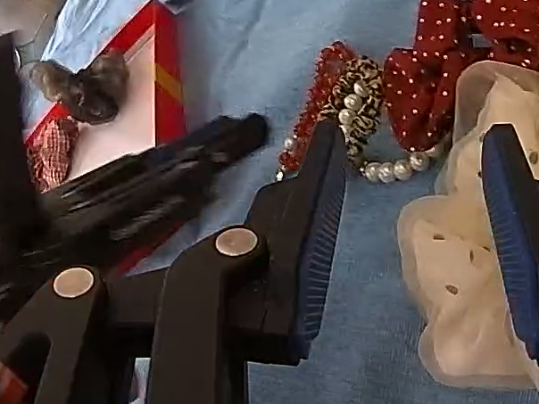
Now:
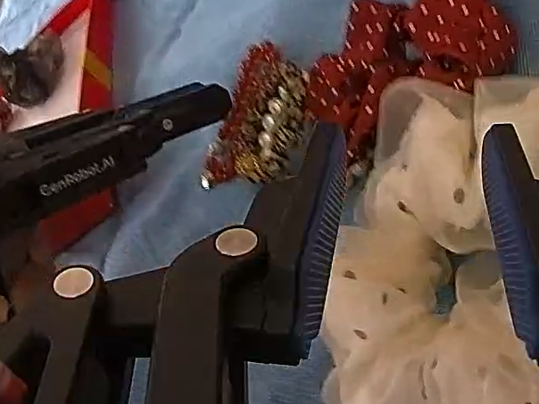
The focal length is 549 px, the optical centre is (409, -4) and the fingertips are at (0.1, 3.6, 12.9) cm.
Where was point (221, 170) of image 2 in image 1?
[295, 162]
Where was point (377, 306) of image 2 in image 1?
[465, 262]
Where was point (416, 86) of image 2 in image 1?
[488, 68]
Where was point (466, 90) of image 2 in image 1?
[533, 67]
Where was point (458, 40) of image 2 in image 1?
[521, 25]
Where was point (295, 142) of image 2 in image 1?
[373, 128]
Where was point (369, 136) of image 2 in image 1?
[446, 116]
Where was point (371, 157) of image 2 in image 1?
[449, 135]
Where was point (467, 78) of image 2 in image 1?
[533, 57]
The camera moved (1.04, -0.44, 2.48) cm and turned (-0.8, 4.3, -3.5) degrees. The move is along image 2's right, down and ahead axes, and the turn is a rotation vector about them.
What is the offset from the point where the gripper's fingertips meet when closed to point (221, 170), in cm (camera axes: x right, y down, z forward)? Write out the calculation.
Same point in image 1: (295, 162)
Lens distortion: too large to triangulate
Depth by eye ≈ 25.5 cm
Right of the camera ≈ -9.4 cm
Down from the camera ≈ 8.8 cm
From the fingertips = (right, down, depth) − fingertips = (-9.4, 8.8, 25.5) − (0.1, 3.6, 12.9) = (-9.5, 5.2, 12.6) cm
Between the fingers? no
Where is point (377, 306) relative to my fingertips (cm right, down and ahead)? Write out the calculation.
Same point in image 1: (465, 262)
Lens distortion: too large to triangulate
Depth by eye ≈ 14.0 cm
Right of the camera ≈ -0.9 cm
Down from the camera ≈ 8.9 cm
From the fingertips = (right, down, depth) − fingertips = (-0.9, 8.9, 14.0) − (0.1, 3.6, 12.9) = (-1.0, 5.3, 1.1) cm
Between the fingers? no
